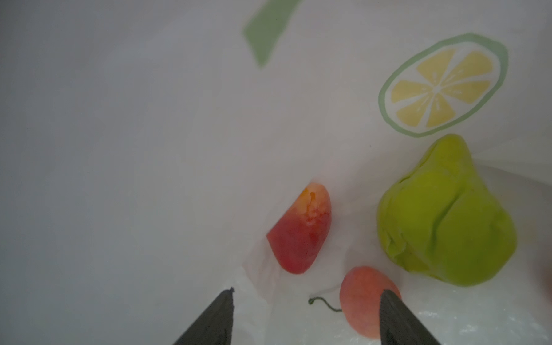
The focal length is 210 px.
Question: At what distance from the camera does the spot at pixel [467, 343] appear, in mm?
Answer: 111 millimeters

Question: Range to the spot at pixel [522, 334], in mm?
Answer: 101 millimeters

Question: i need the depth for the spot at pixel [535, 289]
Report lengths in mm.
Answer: 102 millimeters

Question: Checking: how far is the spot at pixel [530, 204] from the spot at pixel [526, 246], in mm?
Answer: 24 millimeters

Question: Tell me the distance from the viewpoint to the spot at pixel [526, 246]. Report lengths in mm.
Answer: 108 millimeters

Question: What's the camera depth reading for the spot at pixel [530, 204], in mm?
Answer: 111 millimeters

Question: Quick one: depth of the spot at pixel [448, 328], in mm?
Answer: 117 millimeters

